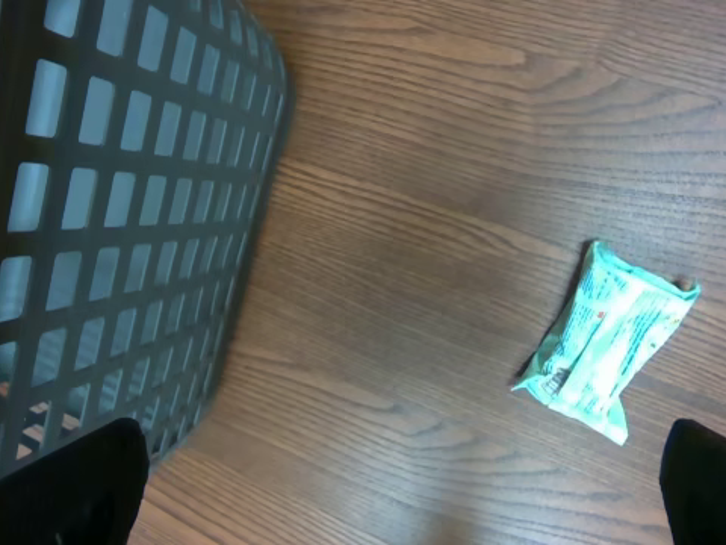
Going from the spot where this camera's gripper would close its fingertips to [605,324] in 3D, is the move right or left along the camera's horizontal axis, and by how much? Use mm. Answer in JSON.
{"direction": "right", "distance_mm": 165}

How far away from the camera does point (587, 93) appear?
33.6 cm

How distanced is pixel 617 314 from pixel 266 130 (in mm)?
284

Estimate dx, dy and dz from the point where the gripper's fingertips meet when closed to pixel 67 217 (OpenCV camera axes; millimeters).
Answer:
(-124, -56, 110)

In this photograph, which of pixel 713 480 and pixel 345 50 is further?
pixel 345 50

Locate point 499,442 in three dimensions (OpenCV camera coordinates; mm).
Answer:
(108, 134, 378)

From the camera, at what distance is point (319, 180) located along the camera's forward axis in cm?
40.3

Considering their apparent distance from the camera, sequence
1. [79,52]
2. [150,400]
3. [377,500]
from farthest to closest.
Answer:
[377,500] > [150,400] > [79,52]

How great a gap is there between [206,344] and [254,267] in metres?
0.077

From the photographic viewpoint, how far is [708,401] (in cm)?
33.0

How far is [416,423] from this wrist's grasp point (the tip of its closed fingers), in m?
0.318

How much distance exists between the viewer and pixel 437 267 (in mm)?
380

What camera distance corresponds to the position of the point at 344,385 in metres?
0.415

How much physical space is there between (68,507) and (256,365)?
14.43 inches

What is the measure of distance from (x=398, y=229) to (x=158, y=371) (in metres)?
0.198

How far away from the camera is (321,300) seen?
16.27 inches

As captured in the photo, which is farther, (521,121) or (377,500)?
(377,500)

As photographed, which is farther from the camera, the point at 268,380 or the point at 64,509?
the point at 268,380

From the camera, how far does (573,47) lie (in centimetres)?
33.6

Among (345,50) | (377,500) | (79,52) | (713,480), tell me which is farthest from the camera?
(377,500)

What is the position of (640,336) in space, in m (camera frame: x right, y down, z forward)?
(0.191, 0.044, 0.325)

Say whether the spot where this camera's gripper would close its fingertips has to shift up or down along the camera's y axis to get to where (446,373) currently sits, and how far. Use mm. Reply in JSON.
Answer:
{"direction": "down", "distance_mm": 46}

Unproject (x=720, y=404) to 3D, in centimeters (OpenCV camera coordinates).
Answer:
(25.3, 9.4, 32.7)

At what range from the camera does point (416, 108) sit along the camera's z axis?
0.373 meters

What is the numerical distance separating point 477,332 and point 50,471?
32.9cm

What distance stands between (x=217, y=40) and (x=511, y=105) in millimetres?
206

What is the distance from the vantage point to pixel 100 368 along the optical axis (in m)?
0.266
